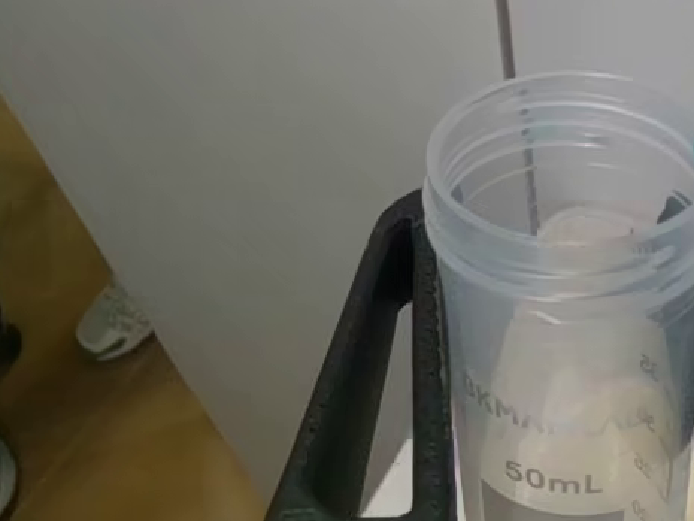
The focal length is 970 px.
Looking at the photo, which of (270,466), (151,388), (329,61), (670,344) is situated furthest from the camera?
(151,388)

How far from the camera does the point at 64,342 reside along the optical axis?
5.000 feet

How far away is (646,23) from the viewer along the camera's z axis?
1.068 feet

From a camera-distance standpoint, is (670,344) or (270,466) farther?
(270,466)

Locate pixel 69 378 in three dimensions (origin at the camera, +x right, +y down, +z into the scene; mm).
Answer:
(-398, 172, 1476)

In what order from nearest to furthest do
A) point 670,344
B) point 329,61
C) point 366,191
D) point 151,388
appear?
point 670,344 < point 329,61 < point 366,191 < point 151,388

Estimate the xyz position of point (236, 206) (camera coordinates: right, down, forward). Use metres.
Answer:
(-0.069, -0.035, 0.645)

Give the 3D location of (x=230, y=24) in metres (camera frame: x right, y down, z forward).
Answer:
(-0.055, -0.116, 0.484)

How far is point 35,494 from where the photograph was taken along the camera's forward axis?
4.474 feet

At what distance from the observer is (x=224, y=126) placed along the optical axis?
56.9 cm

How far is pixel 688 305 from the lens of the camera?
0.10 m

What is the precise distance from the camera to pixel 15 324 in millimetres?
1573

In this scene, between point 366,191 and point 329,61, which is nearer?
point 329,61

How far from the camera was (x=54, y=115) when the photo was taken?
71.2cm

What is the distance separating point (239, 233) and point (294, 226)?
2.86 inches

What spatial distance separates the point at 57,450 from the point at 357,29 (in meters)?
1.12

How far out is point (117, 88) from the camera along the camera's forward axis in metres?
0.62

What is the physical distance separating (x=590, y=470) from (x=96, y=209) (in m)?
0.74

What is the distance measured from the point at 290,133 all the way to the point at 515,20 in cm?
19.4

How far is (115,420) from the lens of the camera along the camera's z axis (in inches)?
55.40

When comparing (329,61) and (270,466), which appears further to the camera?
(270,466)

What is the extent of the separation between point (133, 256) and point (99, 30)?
296 millimetres

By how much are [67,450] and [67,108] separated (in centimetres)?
81.7
